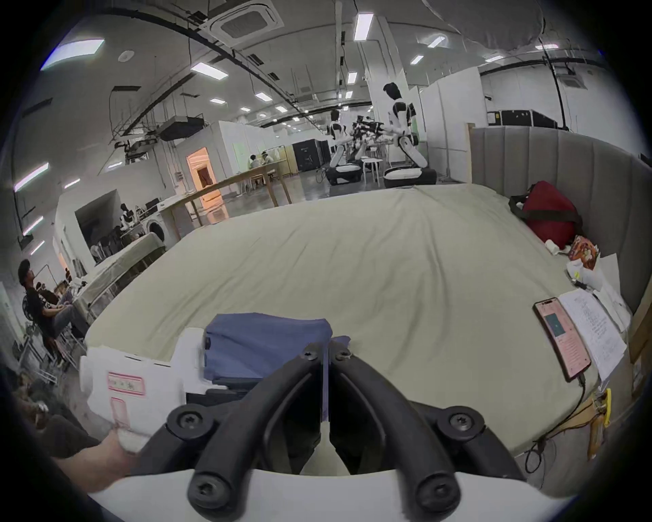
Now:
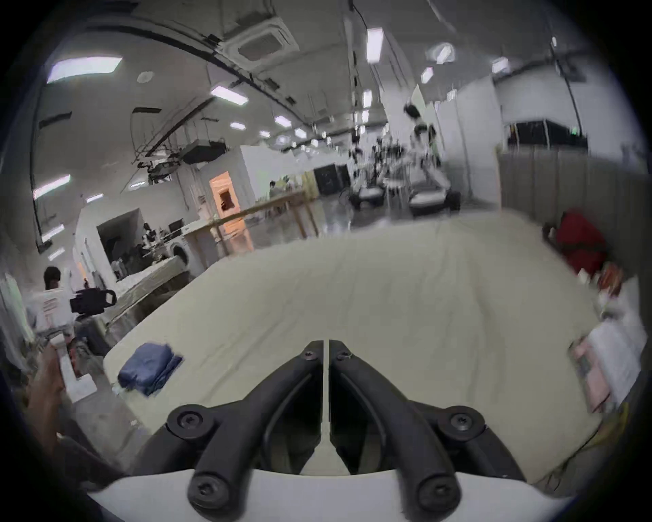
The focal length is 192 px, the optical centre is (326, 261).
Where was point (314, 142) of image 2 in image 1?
[295, 118]
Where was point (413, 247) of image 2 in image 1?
[372, 210]
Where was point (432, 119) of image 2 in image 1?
[414, 101]
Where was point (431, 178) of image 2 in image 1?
[408, 156]
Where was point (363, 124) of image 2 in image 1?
[346, 103]
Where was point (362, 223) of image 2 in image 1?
[337, 195]
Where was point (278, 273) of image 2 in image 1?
[242, 236]
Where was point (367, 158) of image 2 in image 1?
[347, 134]
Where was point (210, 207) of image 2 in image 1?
[186, 183]
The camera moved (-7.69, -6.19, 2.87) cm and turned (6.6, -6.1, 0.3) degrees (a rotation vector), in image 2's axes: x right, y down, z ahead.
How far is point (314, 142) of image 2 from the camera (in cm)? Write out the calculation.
Same point in image 1: (295, 118)
Lens distortion: too large to triangulate
Depth ≈ 714.5 cm
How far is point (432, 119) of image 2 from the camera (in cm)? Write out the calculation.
Same point in image 1: (414, 101)
Lens distortion: too large to triangulate
Depth ≈ 283.9 cm
